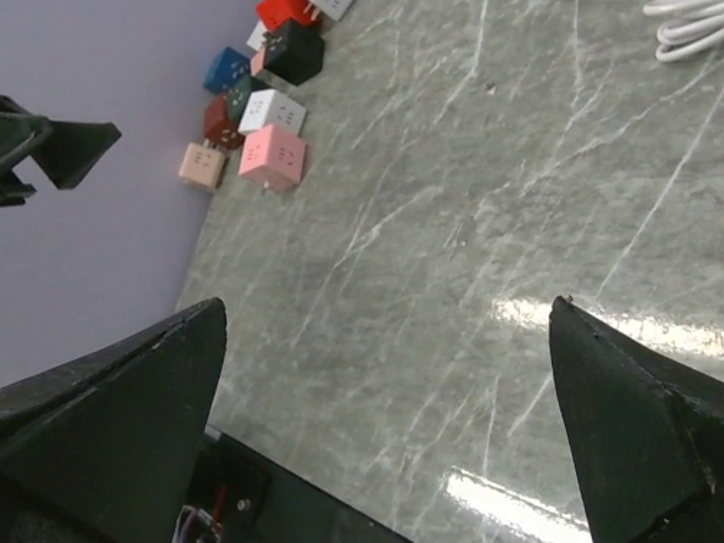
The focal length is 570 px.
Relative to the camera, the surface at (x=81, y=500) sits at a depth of 0.091m.
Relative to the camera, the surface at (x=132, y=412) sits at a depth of 0.106m.
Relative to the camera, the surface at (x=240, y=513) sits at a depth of 0.621m.
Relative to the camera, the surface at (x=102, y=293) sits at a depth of 0.863m.
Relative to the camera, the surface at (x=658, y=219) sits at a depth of 0.392m.
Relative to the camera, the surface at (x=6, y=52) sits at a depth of 0.756m.
